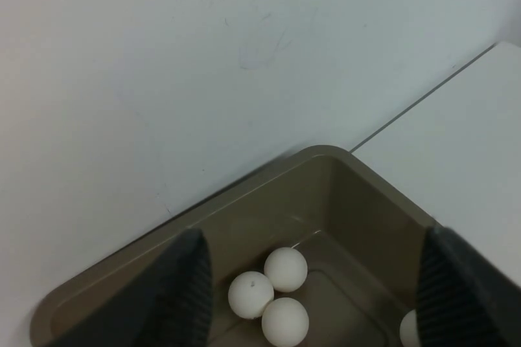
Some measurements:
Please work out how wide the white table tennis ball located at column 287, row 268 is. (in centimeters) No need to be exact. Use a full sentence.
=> To grasp the white table tennis ball located at column 287, row 268, the gripper must open about 4 cm.
